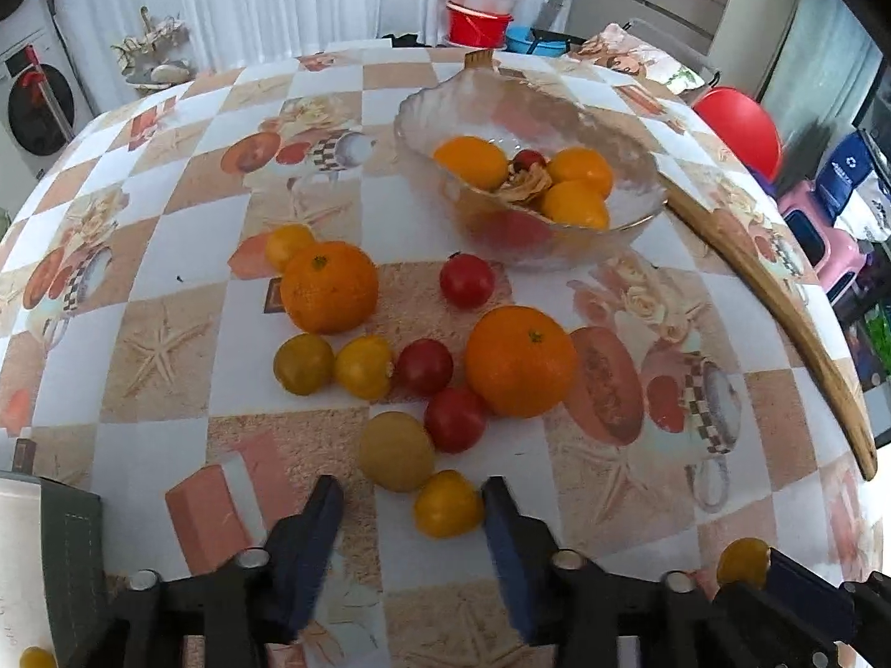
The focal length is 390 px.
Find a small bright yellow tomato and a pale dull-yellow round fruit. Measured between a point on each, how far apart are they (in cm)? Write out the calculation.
Small bright yellow tomato: at (447, 504), depth: about 10.9 cm
Pale dull-yellow round fruit: at (397, 451), depth: about 11.3 cm
Difference across the image: about 2.1 cm
Depth difference = 11.3 - 10.9 = 0.4 cm
Straight-line distance = sqrt(difference across the image^2 + depth difference^2) = sqrt(2.1^2 + 0.4^2) = 2.1 cm
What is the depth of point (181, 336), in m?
0.148
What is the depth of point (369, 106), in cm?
22.4
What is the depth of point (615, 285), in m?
0.163
